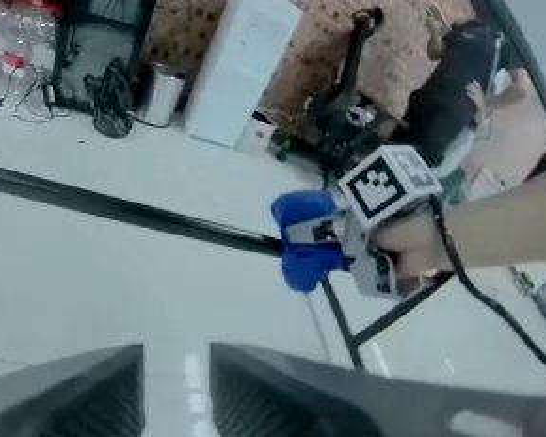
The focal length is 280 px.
Depth order question: does pixel (234, 311) come after pixel (260, 117) going away from the camera? (yes/no)
Answer: No.
Locate any bar and estimate the distance from the camera (metres).
Answer: (76, 200), 0.27 metres
